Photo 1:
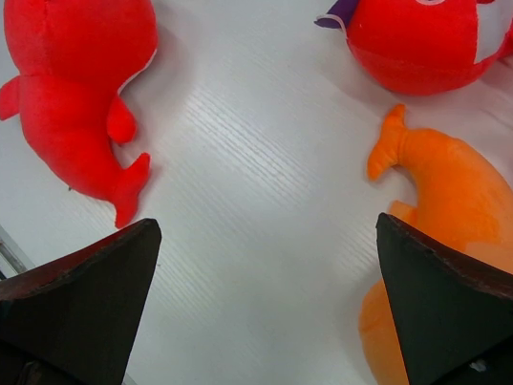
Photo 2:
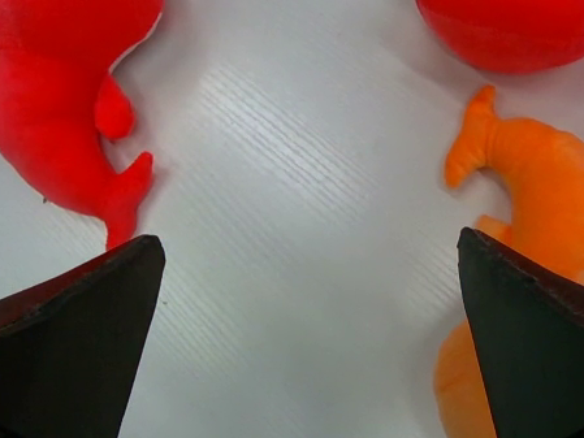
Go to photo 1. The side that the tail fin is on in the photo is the left.
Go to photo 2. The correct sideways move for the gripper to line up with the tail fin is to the left.
